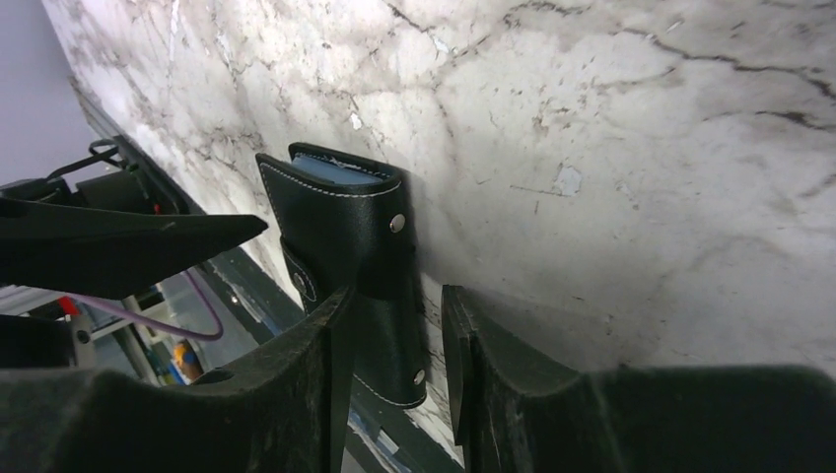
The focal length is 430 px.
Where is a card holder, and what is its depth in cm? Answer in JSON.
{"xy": [343, 221], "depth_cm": 14.4}
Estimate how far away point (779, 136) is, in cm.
7.0
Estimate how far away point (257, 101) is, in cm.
20.4
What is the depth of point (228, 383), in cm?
6.5
